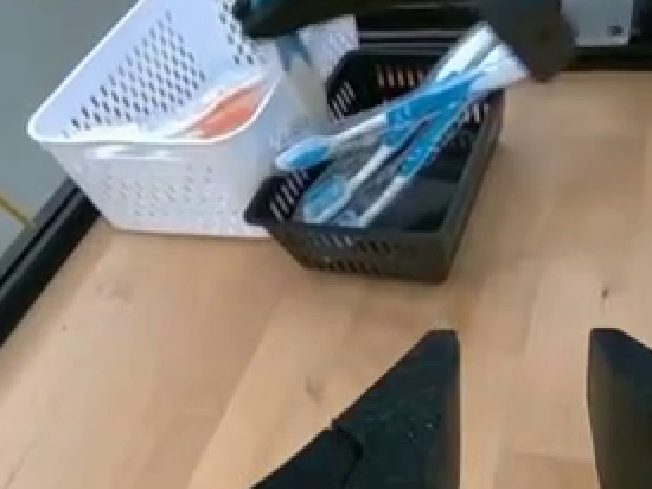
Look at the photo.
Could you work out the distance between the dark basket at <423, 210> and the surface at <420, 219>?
1.0 cm.
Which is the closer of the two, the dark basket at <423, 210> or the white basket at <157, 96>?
The dark basket.
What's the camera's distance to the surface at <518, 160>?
45.4 cm.
